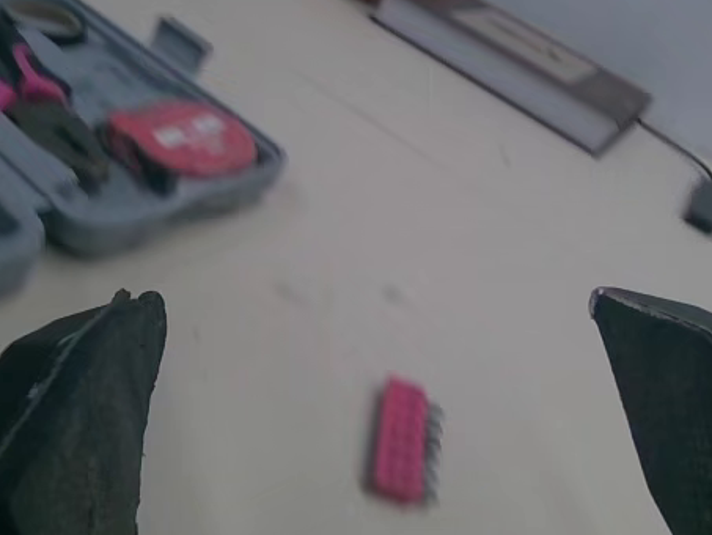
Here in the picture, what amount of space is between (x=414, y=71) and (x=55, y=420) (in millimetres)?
525

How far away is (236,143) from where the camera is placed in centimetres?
28.6

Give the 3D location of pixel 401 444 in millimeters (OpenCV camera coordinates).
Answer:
(15, 58, 209)

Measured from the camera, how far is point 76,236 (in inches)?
8.70

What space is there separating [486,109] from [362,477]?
0.409 m

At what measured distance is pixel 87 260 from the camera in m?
0.230

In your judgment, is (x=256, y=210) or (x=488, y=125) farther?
(x=488, y=125)

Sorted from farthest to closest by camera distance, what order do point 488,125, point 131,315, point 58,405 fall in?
1. point 488,125
2. point 131,315
3. point 58,405

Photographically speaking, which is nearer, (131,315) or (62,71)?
(131,315)

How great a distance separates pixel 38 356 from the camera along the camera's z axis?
0.067 meters

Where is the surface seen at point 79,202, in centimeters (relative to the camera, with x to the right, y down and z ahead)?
(-10.9, -2.6, 24.0)

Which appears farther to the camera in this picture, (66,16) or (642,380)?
(66,16)

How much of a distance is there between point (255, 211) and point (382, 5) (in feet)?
1.296

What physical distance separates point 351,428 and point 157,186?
0.131 meters

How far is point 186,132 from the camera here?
27.7 centimetres

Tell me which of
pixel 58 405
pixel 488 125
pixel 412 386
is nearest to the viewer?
pixel 58 405

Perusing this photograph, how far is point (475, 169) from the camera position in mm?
435

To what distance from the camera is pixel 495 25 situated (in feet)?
2.092

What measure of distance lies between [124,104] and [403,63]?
31.2 cm

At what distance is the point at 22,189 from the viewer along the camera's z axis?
0.722 ft

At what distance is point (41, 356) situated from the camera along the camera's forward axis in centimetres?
6.7

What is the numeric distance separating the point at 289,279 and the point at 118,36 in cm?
18.2

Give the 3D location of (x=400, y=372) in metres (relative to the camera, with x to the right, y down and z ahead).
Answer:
(0.017, 0.041, 0.250)
